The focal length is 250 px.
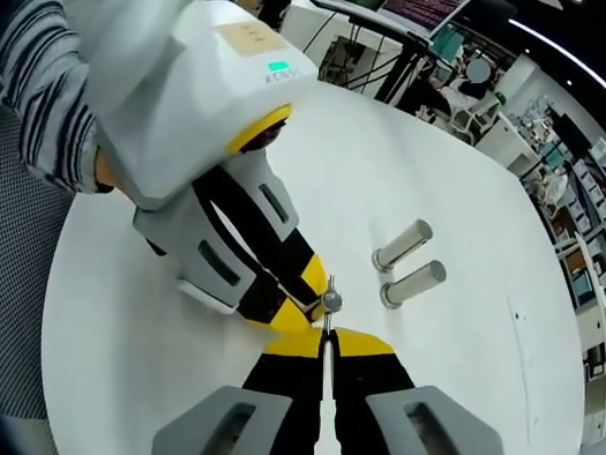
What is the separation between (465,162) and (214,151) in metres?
0.61

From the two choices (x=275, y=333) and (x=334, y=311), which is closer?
(x=334, y=311)

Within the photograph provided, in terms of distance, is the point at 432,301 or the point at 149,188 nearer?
the point at 149,188

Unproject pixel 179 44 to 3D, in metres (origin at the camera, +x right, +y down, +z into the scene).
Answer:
(-0.032, -0.045, 0.042)

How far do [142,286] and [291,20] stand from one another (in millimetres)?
1866

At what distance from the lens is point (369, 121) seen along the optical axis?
0.39 m

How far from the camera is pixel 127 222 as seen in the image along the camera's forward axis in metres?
0.17

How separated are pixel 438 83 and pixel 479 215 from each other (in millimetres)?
2102

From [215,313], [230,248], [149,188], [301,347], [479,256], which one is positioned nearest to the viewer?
[149,188]

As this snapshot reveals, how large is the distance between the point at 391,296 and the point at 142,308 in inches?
8.12

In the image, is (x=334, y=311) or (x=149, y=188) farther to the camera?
(x=334, y=311)

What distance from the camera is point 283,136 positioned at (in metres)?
0.29

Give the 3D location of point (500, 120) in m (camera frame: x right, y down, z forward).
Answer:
(2.606, -1.413, 2.221)

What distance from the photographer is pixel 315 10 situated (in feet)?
3.92

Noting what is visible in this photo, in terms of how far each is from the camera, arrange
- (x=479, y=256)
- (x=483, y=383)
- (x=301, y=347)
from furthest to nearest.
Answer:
(x=479, y=256) → (x=483, y=383) → (x=301, y=347)

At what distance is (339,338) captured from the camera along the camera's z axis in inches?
4.01

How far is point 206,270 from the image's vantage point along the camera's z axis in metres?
0.10

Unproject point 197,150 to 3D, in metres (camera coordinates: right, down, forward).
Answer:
(-0.028, -0.020, 0.059)

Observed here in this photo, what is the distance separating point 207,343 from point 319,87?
443mm

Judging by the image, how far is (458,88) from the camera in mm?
1688

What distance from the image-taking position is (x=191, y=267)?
0.327 feet

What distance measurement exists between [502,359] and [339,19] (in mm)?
1947

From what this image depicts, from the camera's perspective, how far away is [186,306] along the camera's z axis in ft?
0.51
